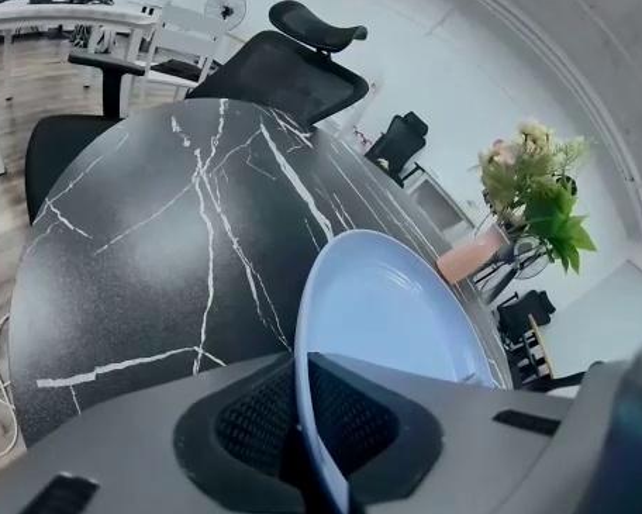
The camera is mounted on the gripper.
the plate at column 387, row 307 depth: 18.9 cm
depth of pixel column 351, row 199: 31.6 cm
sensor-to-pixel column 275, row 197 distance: 19.6 cm
